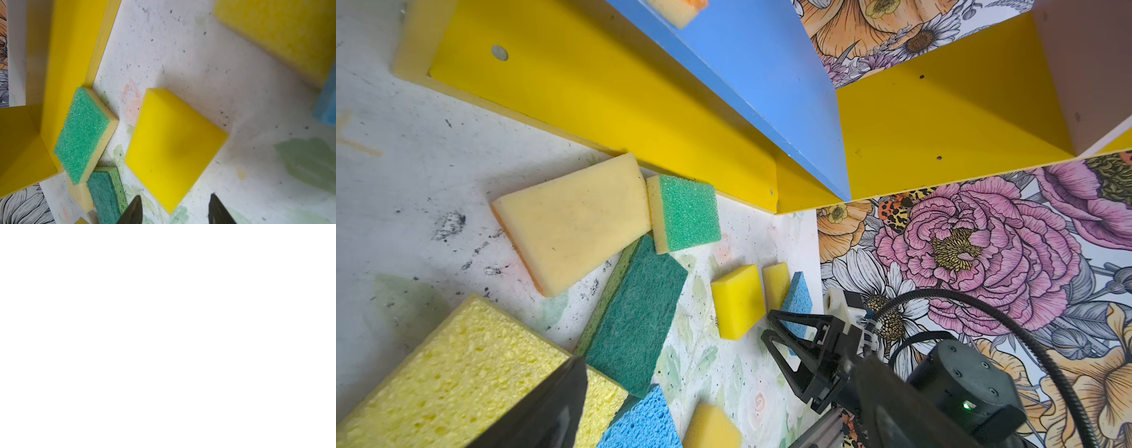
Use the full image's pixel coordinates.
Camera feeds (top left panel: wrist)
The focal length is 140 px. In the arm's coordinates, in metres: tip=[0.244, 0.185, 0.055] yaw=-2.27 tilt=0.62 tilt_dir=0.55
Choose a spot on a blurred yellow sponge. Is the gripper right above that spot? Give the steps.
Blurred yellow sponge: at (173, 145)
Where the gripper would land: (188, 183)
Error right in the picture ≈ -0.015 m
Error up in the picture ≈ 0.027 m
Picture right, in the arm's axes = (cos(yaw), sin(yaw)) = (cos(-2.27), sin(-2.27)) = (-0.644, -0.765)
Picture up, in the arm's axes = (-sin(yaw), cos(yaw)) = (0.765, -0.644)
Move = error right · picture right + error up · picture up = -0.015 · (-0.644, -0.765) + 0.027 · (0.765, -0.644) = (0.030, -0.006) m
Target = tip + move = (0.244, 0.185) + (0.030, -0.006) = (0.274, 0.179) m
Distance to move = √(0.030² + (-0.006)²) = 0.031 m
Lined up (within 0.02 m)? 0.031 ≥ 0.02, so no
